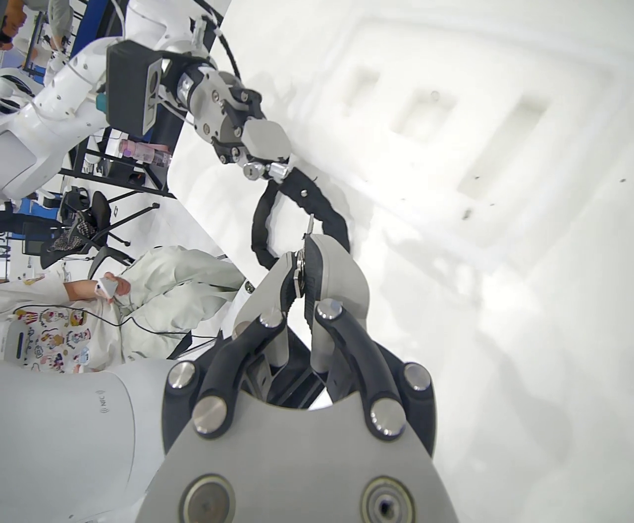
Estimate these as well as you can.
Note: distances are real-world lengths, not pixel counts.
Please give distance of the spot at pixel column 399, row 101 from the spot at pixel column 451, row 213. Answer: 14.3 centimetres
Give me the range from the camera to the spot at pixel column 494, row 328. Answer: 22.3 centimetres
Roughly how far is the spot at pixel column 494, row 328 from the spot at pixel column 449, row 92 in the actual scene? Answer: 24.3 centimetres
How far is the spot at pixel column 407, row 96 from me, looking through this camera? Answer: 25.4 centimetres
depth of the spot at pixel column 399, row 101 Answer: 25.9 centimetres
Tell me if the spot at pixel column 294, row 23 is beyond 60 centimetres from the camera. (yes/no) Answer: No
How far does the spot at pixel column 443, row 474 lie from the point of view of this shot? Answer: 23.7 centimetres
